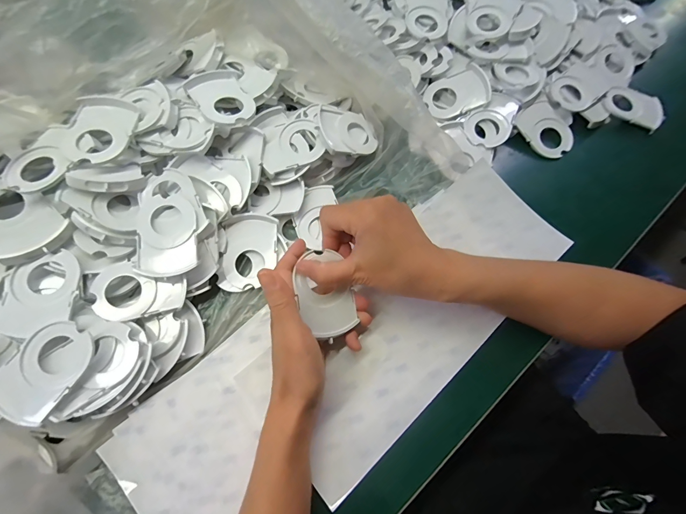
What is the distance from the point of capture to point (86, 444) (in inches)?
10.85

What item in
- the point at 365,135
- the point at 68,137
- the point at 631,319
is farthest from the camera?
the point at 365,135

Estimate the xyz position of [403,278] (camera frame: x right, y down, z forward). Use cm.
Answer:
(4.9, 1.8, 25.9)

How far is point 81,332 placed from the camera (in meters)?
0.266

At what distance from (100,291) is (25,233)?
0.258 feet

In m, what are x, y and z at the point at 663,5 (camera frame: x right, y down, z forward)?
(0.521, -0.409, 0.521)

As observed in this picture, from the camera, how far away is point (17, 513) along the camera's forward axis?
21.6 cm

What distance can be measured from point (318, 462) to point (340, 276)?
16.1cm

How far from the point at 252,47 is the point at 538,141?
0.360 meters

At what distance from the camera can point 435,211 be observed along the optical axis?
356 millimetres

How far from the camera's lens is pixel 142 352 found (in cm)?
27.5

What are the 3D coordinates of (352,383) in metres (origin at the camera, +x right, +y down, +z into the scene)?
(0.009, 0.117, 0.295)

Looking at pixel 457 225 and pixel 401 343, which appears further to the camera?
pixel 457 225

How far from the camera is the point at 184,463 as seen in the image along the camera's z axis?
271 millimetres

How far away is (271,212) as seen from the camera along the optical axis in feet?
1.146

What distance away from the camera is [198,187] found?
32.0 centimetres

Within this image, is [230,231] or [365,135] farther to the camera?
[365,135]

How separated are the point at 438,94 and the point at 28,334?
1.637 feet

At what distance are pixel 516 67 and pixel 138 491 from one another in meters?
0.585

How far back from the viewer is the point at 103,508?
254mm

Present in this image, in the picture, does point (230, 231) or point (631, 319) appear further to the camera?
point (230, 231)

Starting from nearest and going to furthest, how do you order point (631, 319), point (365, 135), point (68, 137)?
point (631, 319) < point (68, 137) < point (365, 135)

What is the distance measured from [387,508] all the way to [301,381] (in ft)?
0.449
